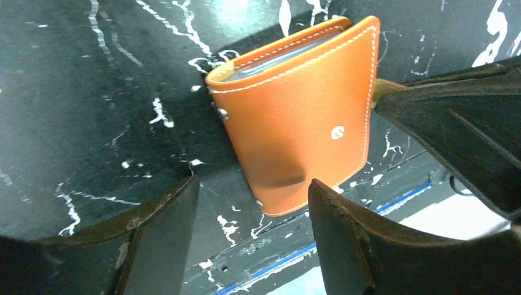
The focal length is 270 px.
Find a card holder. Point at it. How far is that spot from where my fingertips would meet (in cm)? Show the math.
Where the fingertips would meet: pixel (251, 181), depth ≈ 14.9 cm
Card holder: pixel (293, 107), depth ≈ 11.8 cm
Ahead = object depth − fingertip depth = 11.8 − 14.9 = -3.1 cm
Right of the fingertips ≈ 1.9 cm
Down from the fingertips ≈ -3.6 cm
Distance = √(ahead² + right² + down²) = √((-3.1)² + 1.9² + (-3.6)²) = 5.1 cm
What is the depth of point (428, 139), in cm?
13.8
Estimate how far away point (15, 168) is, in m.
0.106
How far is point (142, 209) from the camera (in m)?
0.097
